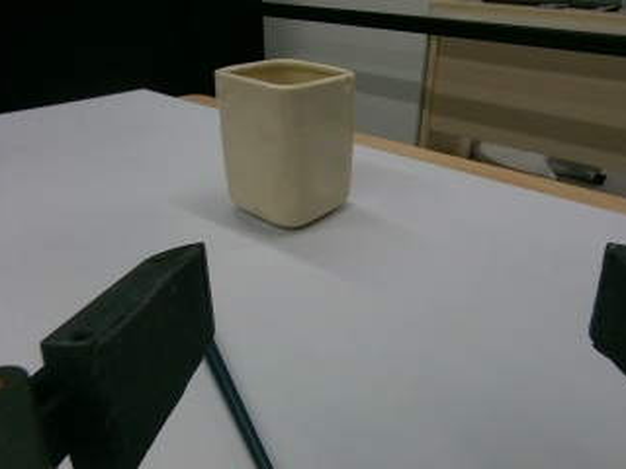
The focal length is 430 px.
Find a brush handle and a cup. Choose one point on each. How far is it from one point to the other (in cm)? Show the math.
Brush handle: pixel (235, 403), depth ≈ 18.4 cm
Cup: pixel (284, 139), depth ≈ 27.7 cm
Difference in the image plane ≈ 13.5 cm
Depth difference = 27.7 - 18.4 = 9.3 cm
Total distance = sqrt(difference in the image plane^2 + depth difference^2) = sqrt(13.5^2 + 9.3^2) = 16.4 cm
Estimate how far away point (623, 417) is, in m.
0.190
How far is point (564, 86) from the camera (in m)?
1.267
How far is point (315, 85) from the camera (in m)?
0.273
